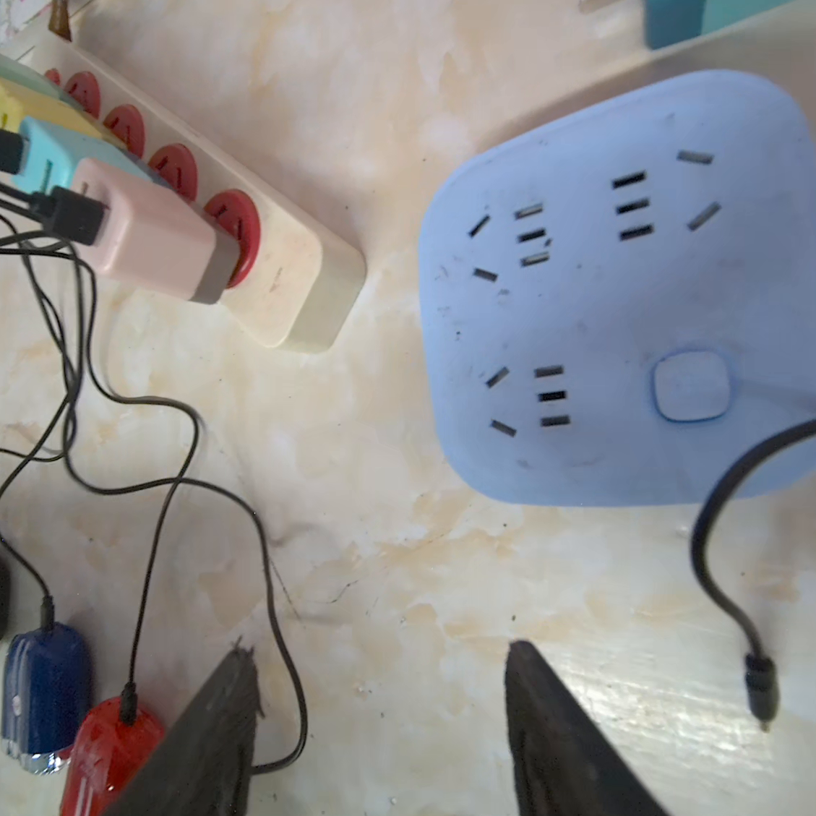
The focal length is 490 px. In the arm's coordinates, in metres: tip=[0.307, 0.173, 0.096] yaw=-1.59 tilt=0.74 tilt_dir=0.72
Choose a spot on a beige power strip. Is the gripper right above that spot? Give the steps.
Beige power strip: at (294, 295)
Spot straight below the gripper: (512, 570)
Offset right in the picture ~ -0.071 m
Offset up in the picture ~ 0.091 m
Picture right, in the arm's axes = (cos(yaw), sin(yaw)) = (cos(-1.59), sin(-1.59)) = (-0.019, -1.000)
Picture up, in the arm's axes = (-sin(yaw), cos(yaw)) = (1.000, -0.019)
Move = offset right * picture right + offset up * picture up = -0.071 * (-0.019, -1.000) + 0.091 * (1.000, -0.019) = (0.092, 0.069) m
Goal = tip + move = (0.307, 0.173) + (0.092, 0.069) = (0.399, 0.242) m
Distance to move = sqrt(0.092**2 + 0.069**2) = 0.115 m
Lined up (within 0.02 m)? 0.115 >= 0.02, so no
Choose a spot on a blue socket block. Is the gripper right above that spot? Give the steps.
Blue socket block: at (58, 148)
Spot straight below the gripper: (512, 570)
Offset right in the picture ~ -0.131 m
Offset up in the picture ~ 0.135 m
Picture right, in the arm's axes = (cos(yaw), sin(yaw)) = (cos(-1.59), sin(-1.59)) = (-0.019, -1.000)
Picture up, in the arm's axes = (-sin(yaw), cos(yaw)) = (1.000, -0.019)
Move = offset right * picture right + offset up * picture up = -0.131 * (-0.019, -1.000) + 0.135 * (1.000, -0.019) = (0.137, 0.128) m
Goal = tip + move = (0.307, 0.173) + (0.137, 0.128) = (0.444, 0.301) m
Distance to move = sqrt(0.137**2 + 0.128**2) = 0.187 m
Lined up (within 0.02 m)? 0.187 >= 0.02, so no
